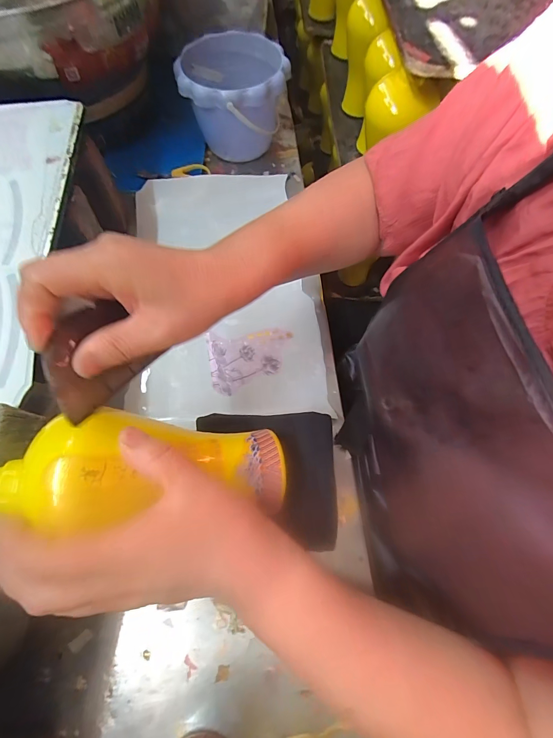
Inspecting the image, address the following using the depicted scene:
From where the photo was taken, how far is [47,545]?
0.171 m

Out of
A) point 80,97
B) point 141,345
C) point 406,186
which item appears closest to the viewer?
point 141,345

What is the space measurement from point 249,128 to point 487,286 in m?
0.440

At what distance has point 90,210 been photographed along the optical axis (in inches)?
14.82

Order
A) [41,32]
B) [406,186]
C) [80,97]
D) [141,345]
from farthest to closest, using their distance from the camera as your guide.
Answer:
[80,97] → [41,32] → [406,186] → [141,345]

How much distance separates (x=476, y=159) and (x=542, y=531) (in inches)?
8.74

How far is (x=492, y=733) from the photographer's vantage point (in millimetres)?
187

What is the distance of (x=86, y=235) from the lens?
370 millimetres

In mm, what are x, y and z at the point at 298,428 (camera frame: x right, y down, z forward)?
(21, 57, 321)

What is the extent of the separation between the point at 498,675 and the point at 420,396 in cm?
17.9

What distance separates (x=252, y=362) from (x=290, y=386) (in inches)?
2.15

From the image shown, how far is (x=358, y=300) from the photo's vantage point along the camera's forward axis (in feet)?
2.627

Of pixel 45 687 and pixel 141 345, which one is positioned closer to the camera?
pixel 141 345

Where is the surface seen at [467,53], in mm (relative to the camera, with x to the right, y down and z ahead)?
(228, -377, 399)

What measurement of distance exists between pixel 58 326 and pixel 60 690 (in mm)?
322

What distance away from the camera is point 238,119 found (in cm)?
45.4

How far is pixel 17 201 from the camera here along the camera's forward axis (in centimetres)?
32.6

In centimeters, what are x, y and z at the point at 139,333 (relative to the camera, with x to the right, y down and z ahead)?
(-8.4, -2.2, 20.5)

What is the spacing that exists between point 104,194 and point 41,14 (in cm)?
17.1

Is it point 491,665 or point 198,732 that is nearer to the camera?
point 491,665

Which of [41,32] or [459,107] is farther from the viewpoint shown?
[41,32]

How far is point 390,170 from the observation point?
0.911ft

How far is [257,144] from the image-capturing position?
1.692ft
